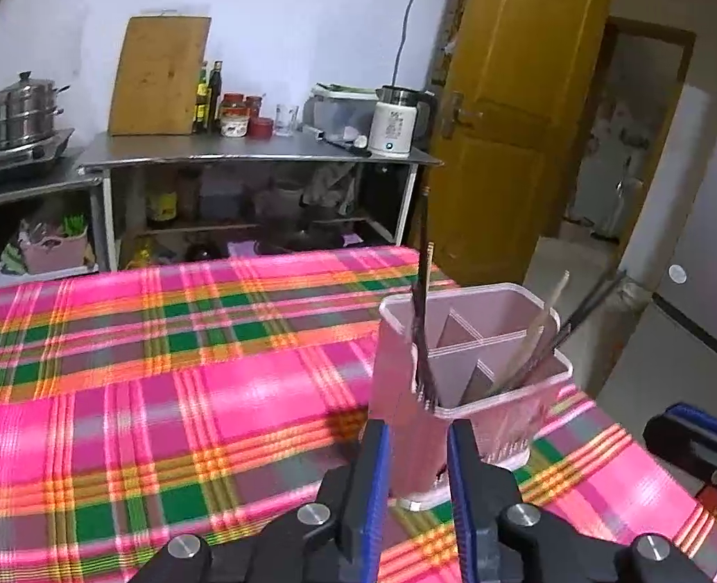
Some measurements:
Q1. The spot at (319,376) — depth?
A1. 0.439 meters

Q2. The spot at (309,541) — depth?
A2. 0.070 meters

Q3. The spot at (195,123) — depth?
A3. 1.407 meters

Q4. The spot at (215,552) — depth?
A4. 0.070 meters

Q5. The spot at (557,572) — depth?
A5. 0.054 meters

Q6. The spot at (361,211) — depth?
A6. 1.824 meters

